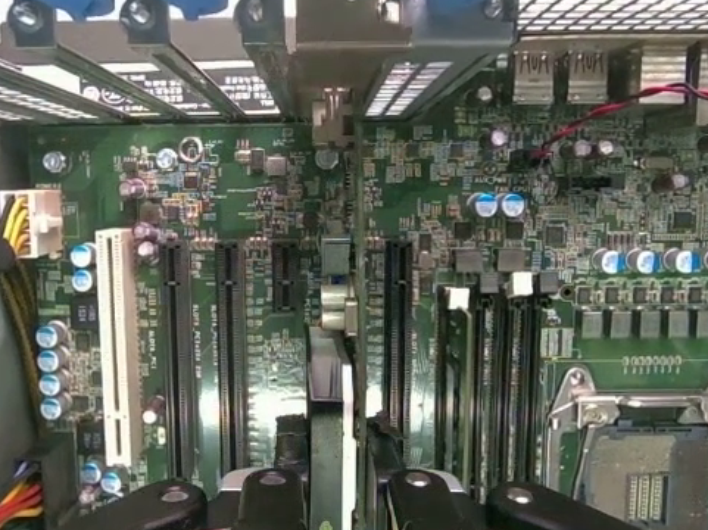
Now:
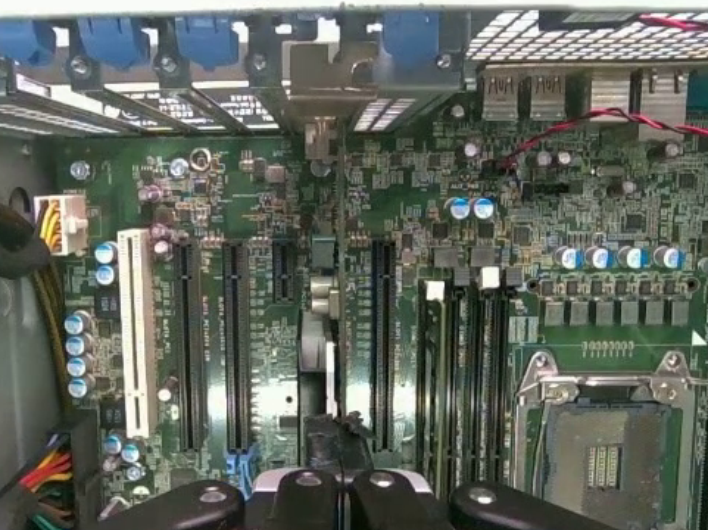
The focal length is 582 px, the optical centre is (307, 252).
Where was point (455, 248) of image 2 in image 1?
[479, 250]
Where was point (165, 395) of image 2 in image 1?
[150, 416]
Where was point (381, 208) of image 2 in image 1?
[396, 205]
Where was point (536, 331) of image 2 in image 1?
[571, 345]
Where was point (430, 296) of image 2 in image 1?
[452, 305]
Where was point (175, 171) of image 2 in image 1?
[162, 163]
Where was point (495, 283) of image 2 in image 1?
[527, 290]
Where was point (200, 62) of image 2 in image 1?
[179, 5]
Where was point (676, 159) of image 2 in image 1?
out of view
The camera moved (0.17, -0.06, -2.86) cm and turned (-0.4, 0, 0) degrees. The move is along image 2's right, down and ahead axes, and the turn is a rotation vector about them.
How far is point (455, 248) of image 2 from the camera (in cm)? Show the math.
In image 1: (479, 250)
Lens distortion: small
With the camera's turn undone = (479, 250) rotated by (0.4, 0, 0) degrees = (479, 246)
Shift in x = 479 - 455 = 24 px
Pixels from centre = 479 - 307 = 172 px
Depth = (focal length × move right - pixels from centre × move ahead) / shift = (582 × 0.17 - 172 × (-2.86)) / 24 = (98.94 - (-491.92)) / 24 = 590.86 / 24 = 24.6 cm
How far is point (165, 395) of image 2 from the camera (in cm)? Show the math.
In image 1: (150, 416)
Lens distortion: small
With the camera's turn undone = (150, 416) rotated by (0.4, 0, 0) degrees = (150, 412)
Shift in y = 412 - 395 = 17 px
Pixels from centre = 412 - 252 = 160 px
Depth = (focal length × move down - pixels from centre × move ahead) / shift = (582 × (-0.06) - 160 × (-2.86)) / 17 = (-34.92 - (-457.6)) / 17 = 422.68 / 17 = 24.9 cm
